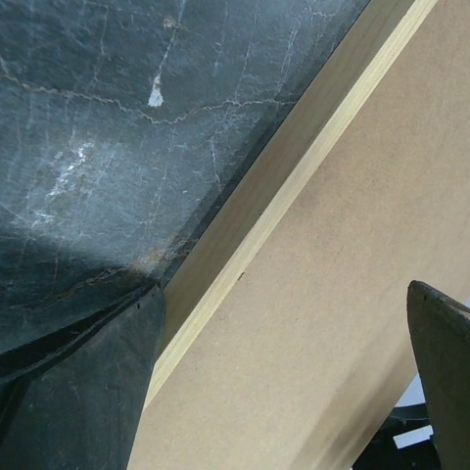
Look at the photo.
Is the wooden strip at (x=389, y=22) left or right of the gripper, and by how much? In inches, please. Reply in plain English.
The side offset from the fingertips to the wooden strip at (x=389, y=22) works out to 1.5 inches to the right.
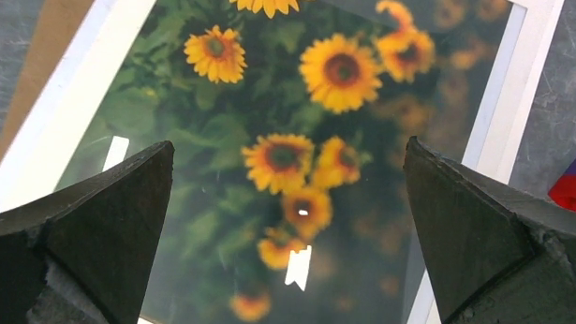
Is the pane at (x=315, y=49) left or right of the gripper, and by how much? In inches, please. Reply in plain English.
The side offset from the fingertips to the pane at (x=315, y=49) works out to 0.7 inches to the right.
